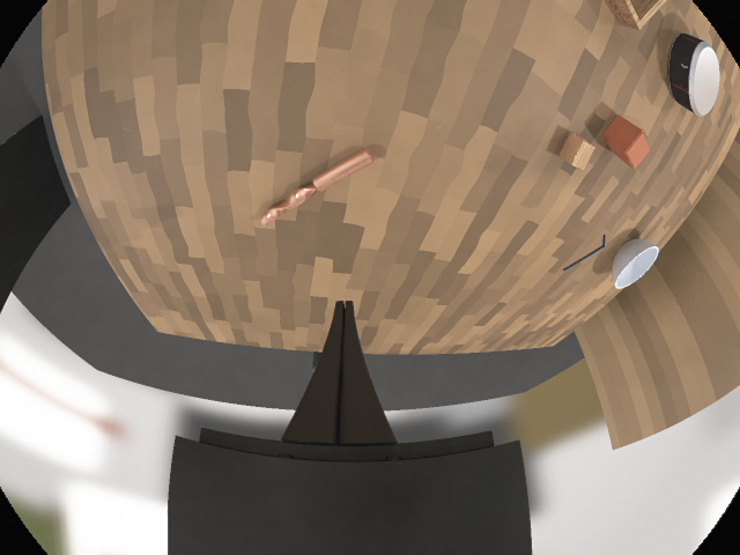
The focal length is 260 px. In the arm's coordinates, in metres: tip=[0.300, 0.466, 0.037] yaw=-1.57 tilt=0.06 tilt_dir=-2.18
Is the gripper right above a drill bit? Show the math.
Drill bit: pixel (320, 183)
Going straight down, the gripper lands at: (344, 185)
Offset right in the picture ≈ -0.016 m
Offset up in the picture ≈ 0.010 m
Picture right, in the arm's axes = (cos(yaw), sin(yaw)) = (cos(-1.57), sin(-1.57)) = (0.001, -1.000)
Picture up, in the arm's axes = (-sin(yaw), cos(yaw)) = (1.000, 0.001)
Move = offset right * picture right + offset up * picture up = -0.016 * (0.001, -1.000) + 0.010 * (1.000, 0.001) = (0.010, 0.016) m
Goal = tip + move = (0.300, 0.466) + (0.010, 0.016) = (0.310, 0.482) m
Length of the move = sqrt(0.010^2 + 0.016^2) = 0.019 m
Lined up (within 0.02 m)? 0.019 < 0.02, so yes
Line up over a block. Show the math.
Block: pixel (577, 150)
Going straight down, the gripper lands at: (344, 185)
Offset right in the picture ≈ 0.184 m
Offset up in the picture ≈ 0.054 m
Picture right, in the arm's axes = (cos(yaw), sin(yaw)) = (cos(-1.57), sin(-1.57)) = (0.001, -1.000)
Picture up, in the arm's axes = (-sin(yaw), cos(yaw)) = (1.000, 0.001)
Move = offset right * picture right + offset up * picture up = 0.184 * (0.001, -1.000) + 0.054 * (1.000, 0.001) = (0.054, -0.184) m
Goal = tip + move = (0.300, 0.466) + (0.054, -0.184) = (0.354, 0.282) m
Length of the move = sqrt(0.054^2 + (-0.184)^2) = 0.192 m
Already lined up (within 0.02 m)? 0.192 >= 0.02, so no
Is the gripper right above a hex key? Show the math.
Hex key: pixel (586, 256)
Going straight down, the gripper lands at: (344, 185)
Offset right in the picture ≈ 0.315 m
Offset up in the picture ≈ -0.091 m
Picture right, in the arm's axes = (cos(yaw), sin(yaw)) = (cos(-1.57), sin(-1.57)) = (0.001, -1.000)
Picture up, in the arm's axes = (-sin(yaw), cos(yaw)) = (1.000, 0.001)
Move = offset right * picture right + offset up * picture up = 0.315 * (0.001, -1.000) + (-0.091) * (1.000, 0.001) = (-0.091, -0.315) m
Goal = tip + move = (0.300, 0.466) + (-0.091, -0.315) = (0.209, 0.151) m
Length of the move = sqrt((-0.091)^2 + (-0.315)^2) = 0.328 m
Lined up (within 0.02 m)? 0.328 >= 0.02, so no
